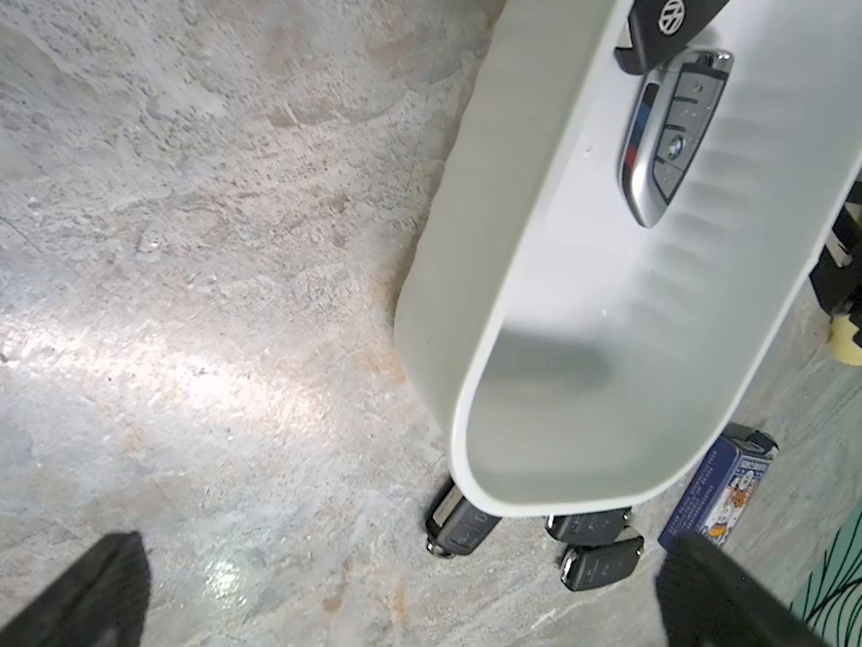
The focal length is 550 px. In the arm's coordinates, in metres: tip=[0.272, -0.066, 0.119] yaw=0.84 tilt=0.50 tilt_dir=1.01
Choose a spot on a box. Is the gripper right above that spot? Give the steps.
Box: pixel (738, 459)
Spot straight below the gripper: (244, 287)
Offset right in the picture: about 0.324 m
Offset up in the picture: about -0.196 m
Picture right, in the arm's axes = (cos(yaw), sin(yaw)) = (cos(0.84), sin(0.84)) = (0.667, 0.745)
Picture up, in the arm's axes = (-sin(yaw), cos(yaw)) = (-0.745, 0.667)
Move = offset right * picture right + offset up * picture up = 0.324 * (0.667, 0.745) + (-0.196) * (-0.745, 0.667) = (0.362, 0.111) m
Target = tip + move = (0.272, -0.066) + (0.362, 0.111) = (0.634, 0.045) m
Distance to move = sqrt(0.362^2 + 0.111^2) = 0.379 m
Lined up (within 0.02 m)? 0.379 >= 0.02, so no
